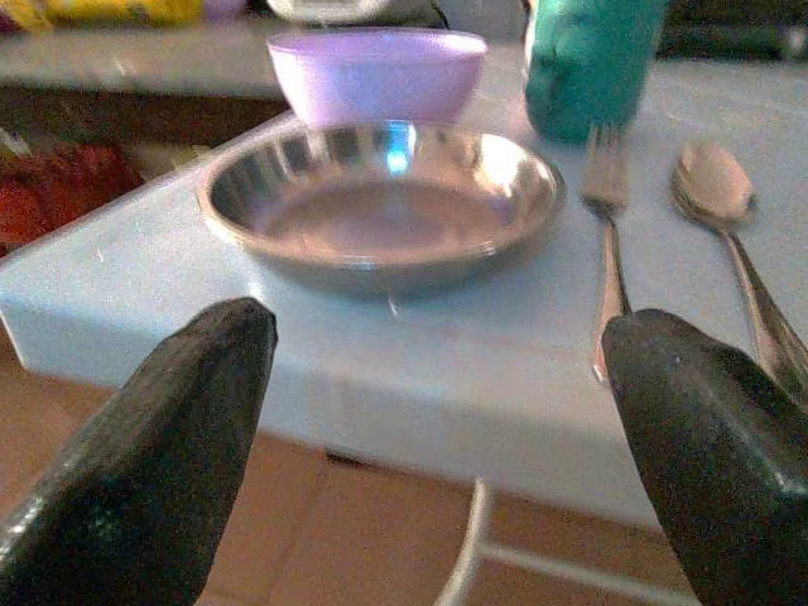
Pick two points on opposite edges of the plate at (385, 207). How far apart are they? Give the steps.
Physical span ~ 15.1 cm
Edges: (211, 227), (563, 188)
Apparent span = sqrt((563 - 211)**2 + (227 - 188)**2) = 354 px
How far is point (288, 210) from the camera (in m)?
0.252
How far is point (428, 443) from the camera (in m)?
0.171
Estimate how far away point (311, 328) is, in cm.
18.2
